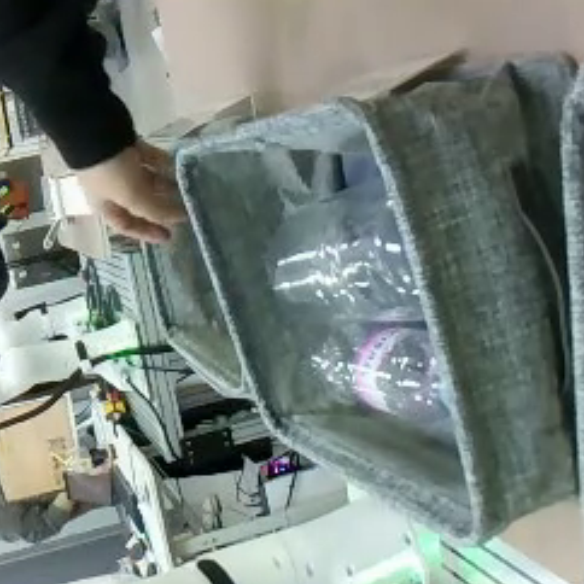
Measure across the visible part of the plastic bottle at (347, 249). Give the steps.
Actual size ~ 8.1 cm
Edge pixels: (347, 191), (347, 317)
Apparent size = 317 - 191 = 126 px
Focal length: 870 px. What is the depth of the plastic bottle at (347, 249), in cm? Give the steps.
Depth = focal length * actual size / apparent size = 870 * 8.1 / 126 = 55.9 cm
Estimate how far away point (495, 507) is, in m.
0.383
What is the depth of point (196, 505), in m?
2.472
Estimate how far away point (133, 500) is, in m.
2.628
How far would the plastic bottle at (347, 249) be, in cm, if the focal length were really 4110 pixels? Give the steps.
Depth = focal length * actual size / apparent size = 4110 * 8.1 / 126 = 264.2 cm
